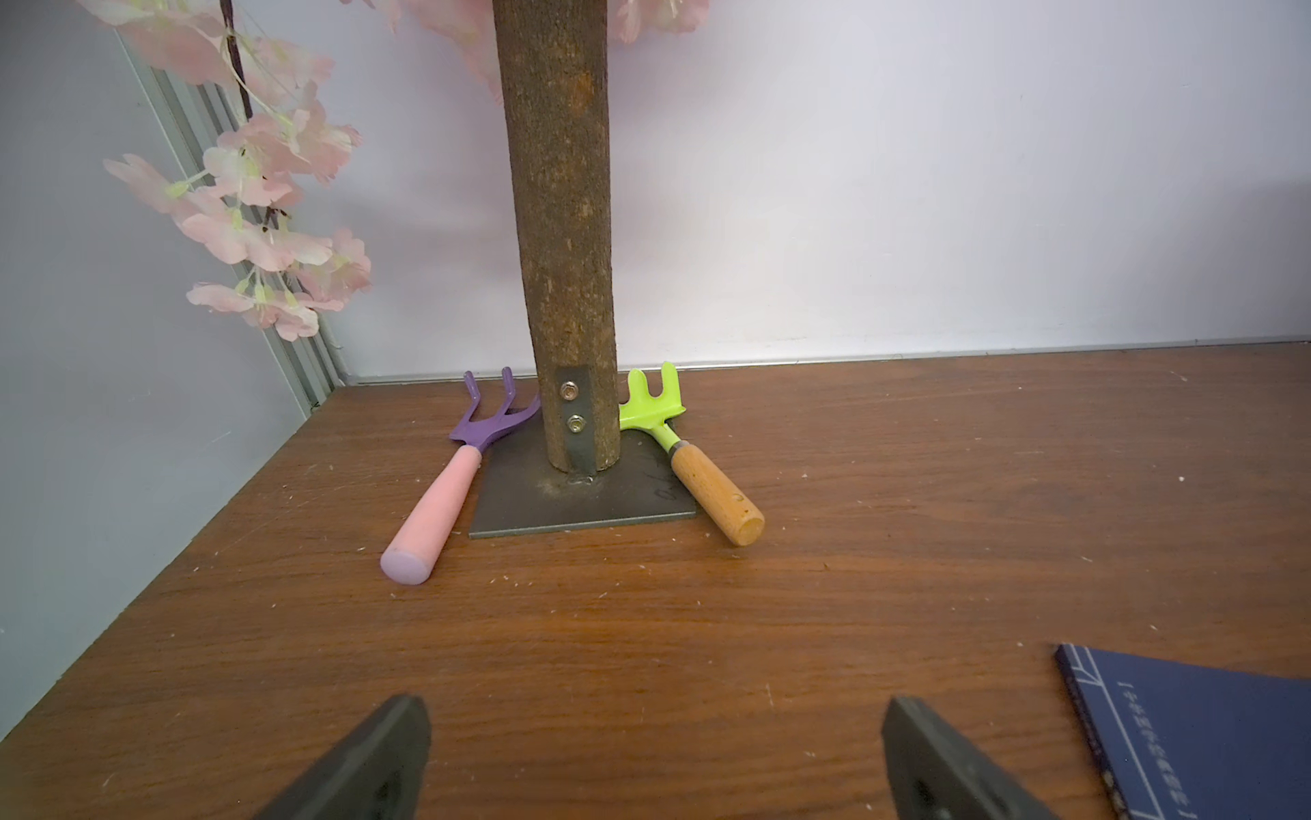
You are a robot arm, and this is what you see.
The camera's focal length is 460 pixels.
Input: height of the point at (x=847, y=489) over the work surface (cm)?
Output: 0.0 cm
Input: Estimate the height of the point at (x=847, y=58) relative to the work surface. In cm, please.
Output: 22.6 cm
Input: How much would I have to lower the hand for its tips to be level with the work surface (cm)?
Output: 11.1 cm
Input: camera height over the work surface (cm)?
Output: 20.6 cm
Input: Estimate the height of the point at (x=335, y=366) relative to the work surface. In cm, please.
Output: 1.7 cm
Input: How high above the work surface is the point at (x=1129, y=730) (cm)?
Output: 0.0 cm
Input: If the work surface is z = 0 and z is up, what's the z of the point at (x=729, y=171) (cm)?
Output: 15.7 cm
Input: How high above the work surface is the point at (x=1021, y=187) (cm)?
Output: 13.5 cm
